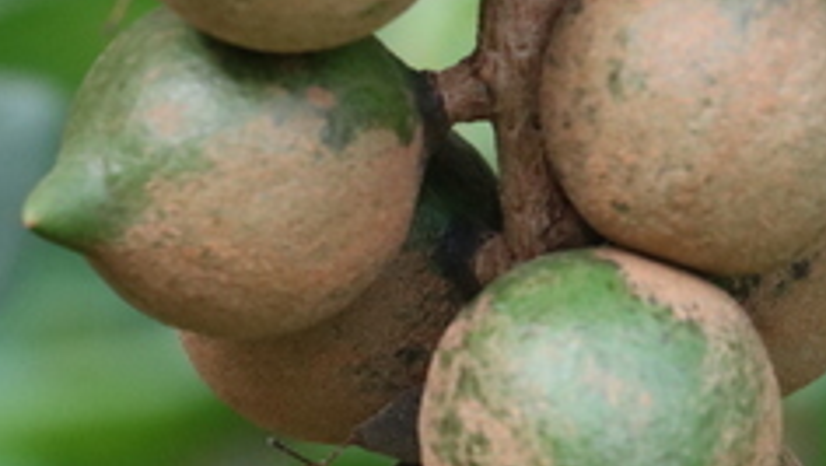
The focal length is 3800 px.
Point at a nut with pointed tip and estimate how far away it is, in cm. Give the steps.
Position in the image: (236, 176)
Edge pixels: (40, 180), (418, 176)
Size in the image = √((418 - 40)² + (180 - 176)²) = 378 px
Real size ≈ 3.2 cm
Distance = focal length · real size / size in the image = 3800 · 3.2 / 378 = 32.2 cm
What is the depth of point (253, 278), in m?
0.320
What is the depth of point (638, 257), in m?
0.325
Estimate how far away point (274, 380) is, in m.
0.342
